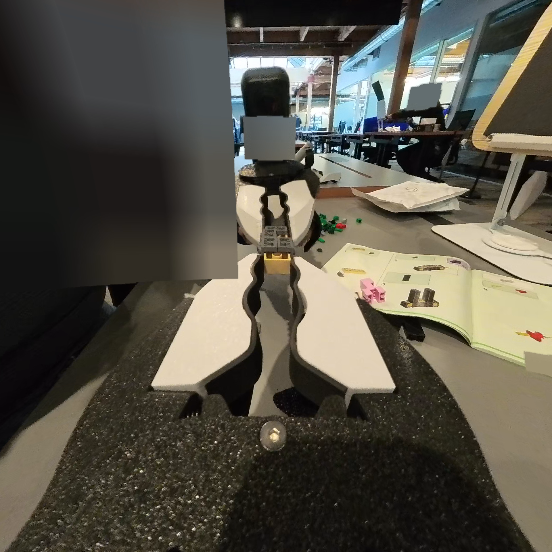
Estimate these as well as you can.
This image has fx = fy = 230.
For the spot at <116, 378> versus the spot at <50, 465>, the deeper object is the spot at <50, 465>.
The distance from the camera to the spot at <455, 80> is 4.53 m.
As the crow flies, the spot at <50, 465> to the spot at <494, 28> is 6.65 m.
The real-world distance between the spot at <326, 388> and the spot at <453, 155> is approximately 4.17 m.
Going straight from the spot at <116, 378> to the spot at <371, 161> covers 5.15 m.
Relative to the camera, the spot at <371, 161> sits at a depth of 4.35 m.
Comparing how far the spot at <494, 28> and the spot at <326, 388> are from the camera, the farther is the spot at <494, 28>.
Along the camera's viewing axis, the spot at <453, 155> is 3.09 m out.
